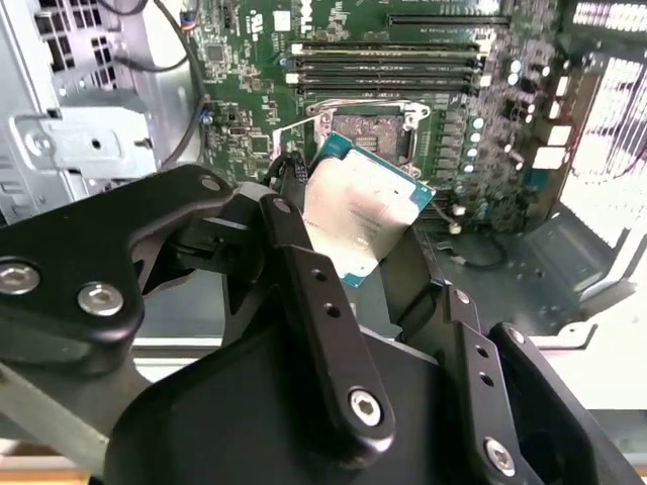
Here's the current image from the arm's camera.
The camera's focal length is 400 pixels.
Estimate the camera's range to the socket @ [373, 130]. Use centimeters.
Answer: 34.2cm.
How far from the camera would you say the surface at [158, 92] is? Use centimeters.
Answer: 33.9cm.
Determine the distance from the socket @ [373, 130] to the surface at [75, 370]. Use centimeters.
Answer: 31.3cm.
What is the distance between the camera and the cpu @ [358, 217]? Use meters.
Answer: 0.154m.
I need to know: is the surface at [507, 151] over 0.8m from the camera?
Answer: Nope.
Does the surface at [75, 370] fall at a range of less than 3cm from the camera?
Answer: Nope.
